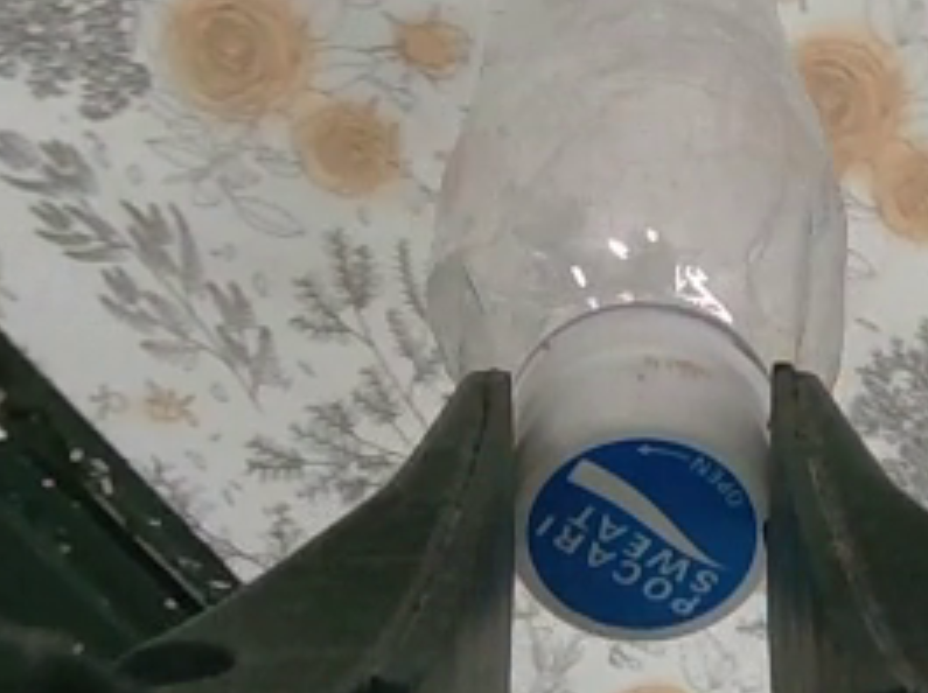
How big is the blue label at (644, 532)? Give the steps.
Actual span: about 2.3 cm
Endpoints: (570, 607), (716, 461)
Apparent span = sqrt((716 - 570)^2 + (607 - 461)^2) = 206 px
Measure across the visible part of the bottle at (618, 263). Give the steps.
Actual span: about 5.9 cm
Endpoints: (433, 256), (842, 273)
Apparent span = sqrt((842 - 433)^2 + (273 - 256)^2) = 409 px
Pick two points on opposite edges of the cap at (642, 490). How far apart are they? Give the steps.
Actual span: about 3.6 cm
Endpoints: (642, 306), (642, 638)
Apparent span = 638 - 306 = 332 px
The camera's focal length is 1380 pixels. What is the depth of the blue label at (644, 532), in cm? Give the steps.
Depth = focal length * actual span / apparent span = 1380 * 2.3 / 206 = 15.4 cm
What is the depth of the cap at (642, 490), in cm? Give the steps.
Depth = focal length * actual span / apparent span = 1380 * 3.6 / 332 = 15.0 cm
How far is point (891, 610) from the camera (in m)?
0.082
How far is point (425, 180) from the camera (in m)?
0.404
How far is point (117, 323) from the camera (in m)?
0.405
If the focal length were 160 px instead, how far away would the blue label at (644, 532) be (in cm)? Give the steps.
Depth = focal length * actual span / apparent span = 160 * 2.3 / 206 = 1.8 cm
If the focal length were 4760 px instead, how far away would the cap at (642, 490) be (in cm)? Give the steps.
Depth = focal length * actual span / apparent span = 4760 * 3.6 / 332 = 51.6 cm
